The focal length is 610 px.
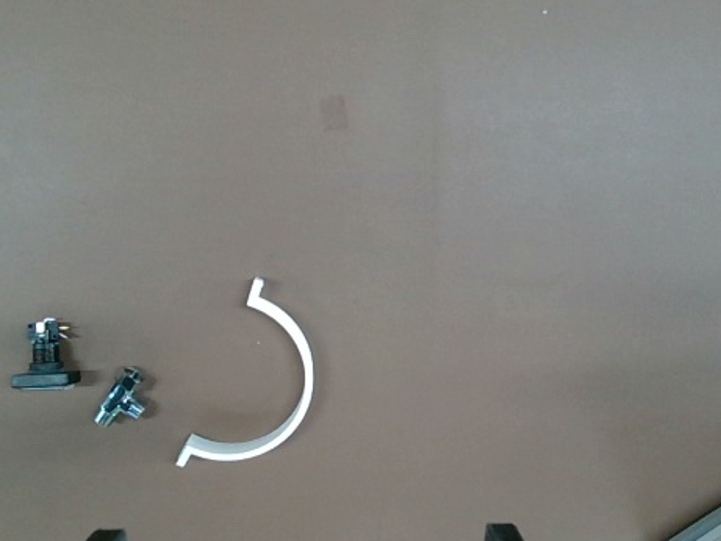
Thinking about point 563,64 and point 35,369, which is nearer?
point 35,369

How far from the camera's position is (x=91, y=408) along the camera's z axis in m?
0.566

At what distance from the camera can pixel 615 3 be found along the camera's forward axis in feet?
1.899

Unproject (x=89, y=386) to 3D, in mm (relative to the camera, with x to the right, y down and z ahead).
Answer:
(-258, 111, 565)

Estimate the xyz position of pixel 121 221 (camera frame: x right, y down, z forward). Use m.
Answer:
(-0.220, -0.045, 0.554)

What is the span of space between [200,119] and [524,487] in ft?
1.584

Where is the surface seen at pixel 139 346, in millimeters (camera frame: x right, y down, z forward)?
(-209, 72, 566)

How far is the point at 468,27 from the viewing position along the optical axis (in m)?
0.568

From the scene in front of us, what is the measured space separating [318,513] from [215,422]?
0.462 feet

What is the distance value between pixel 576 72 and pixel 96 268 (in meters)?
0.482

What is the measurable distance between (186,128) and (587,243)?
39.4 cm

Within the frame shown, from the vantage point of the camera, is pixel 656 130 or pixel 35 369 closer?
pixel 35 369

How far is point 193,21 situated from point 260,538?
0.497 metres

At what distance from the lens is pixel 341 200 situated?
0.572 m

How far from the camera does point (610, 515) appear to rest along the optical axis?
2.068ft

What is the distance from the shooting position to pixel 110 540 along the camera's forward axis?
5.44 inches

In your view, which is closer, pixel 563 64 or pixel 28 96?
pixel 28 96

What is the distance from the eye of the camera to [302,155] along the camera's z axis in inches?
22.21

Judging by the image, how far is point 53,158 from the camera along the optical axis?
0.543 metres

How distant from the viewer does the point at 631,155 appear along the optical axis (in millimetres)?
594

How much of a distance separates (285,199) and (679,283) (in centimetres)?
40.0
